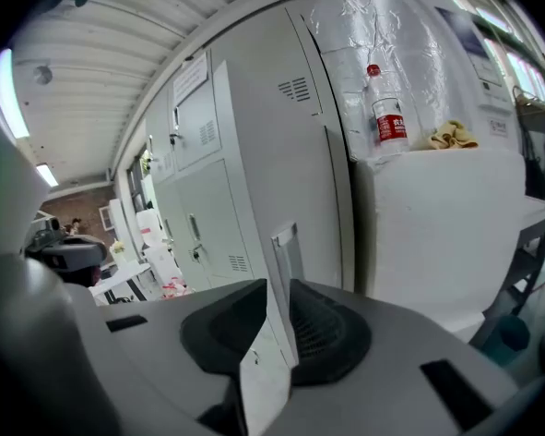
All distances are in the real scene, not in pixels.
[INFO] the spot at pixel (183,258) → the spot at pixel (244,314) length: 79 cm
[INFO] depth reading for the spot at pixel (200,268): 63 cm
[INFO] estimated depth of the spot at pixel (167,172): 54 cm
